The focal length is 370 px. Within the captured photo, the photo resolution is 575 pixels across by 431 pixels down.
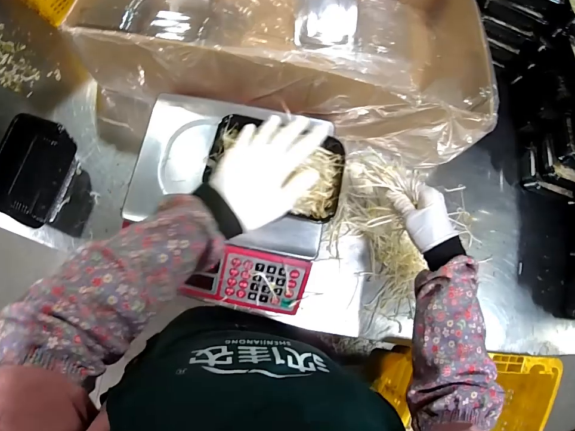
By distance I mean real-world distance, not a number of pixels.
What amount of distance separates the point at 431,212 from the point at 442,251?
0.053 meters

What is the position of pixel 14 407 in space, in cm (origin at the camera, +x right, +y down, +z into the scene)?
(-17.7, 14.8, 18.0)

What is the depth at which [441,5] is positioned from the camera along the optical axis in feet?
2.375

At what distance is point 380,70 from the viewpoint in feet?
2.337

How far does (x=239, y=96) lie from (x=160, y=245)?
1.094ft

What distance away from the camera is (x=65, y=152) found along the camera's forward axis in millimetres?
548

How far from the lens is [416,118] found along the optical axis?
540 mm

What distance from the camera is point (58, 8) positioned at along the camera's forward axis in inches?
24.07

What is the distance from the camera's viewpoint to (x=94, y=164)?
62.0 centimetres

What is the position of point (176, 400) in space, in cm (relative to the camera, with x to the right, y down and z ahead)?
(-8.1, 15.7, 26.8)

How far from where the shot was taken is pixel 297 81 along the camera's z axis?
51.8cm

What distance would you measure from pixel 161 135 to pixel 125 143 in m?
0.135

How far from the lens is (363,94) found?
1.672 ft

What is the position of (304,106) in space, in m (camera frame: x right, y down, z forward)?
(0.031, -0.175, 0.580)

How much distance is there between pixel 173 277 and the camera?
1.140 feet
